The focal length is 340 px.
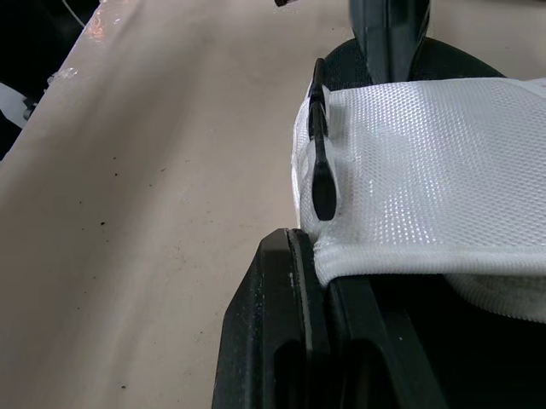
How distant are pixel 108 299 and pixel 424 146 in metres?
0.122

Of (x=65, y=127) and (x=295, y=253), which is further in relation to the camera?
(x=65, y=127)

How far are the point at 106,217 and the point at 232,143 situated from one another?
7.0cm

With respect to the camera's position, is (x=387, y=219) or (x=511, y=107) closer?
(x=387, y=219)

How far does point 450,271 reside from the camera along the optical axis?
6.2 cm

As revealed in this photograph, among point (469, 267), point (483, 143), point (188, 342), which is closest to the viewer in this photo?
point (469, 267)

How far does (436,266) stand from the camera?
6.2 cm

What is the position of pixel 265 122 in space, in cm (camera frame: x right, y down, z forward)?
(-0.4, -4.5, 17.9)

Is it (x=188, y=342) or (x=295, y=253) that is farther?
(x=188, y=342)

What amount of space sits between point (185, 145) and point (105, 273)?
75mm

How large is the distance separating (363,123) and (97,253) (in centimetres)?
11.8

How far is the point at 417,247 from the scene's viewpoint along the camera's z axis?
0.064 metres

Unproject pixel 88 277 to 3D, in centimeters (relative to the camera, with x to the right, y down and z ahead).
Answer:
(-7.5, 2.9, 13.4)

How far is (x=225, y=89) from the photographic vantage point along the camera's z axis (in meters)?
0.199

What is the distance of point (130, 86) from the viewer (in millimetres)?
209

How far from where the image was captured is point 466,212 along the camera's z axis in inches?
2.75

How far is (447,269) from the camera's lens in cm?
6.2

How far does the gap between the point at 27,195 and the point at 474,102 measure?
19.4 cm

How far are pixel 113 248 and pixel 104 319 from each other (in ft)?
0.100

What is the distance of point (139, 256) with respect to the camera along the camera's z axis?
0.452 ft

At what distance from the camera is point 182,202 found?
0.500ft

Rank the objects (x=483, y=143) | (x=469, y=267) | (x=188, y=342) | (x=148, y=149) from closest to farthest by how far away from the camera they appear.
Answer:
(x=469, y=267) < (x=483, y=143) < (x=188, y=342) < (x=148, y=149)

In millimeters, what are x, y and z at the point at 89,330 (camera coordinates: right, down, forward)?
(-68, 45, 122)
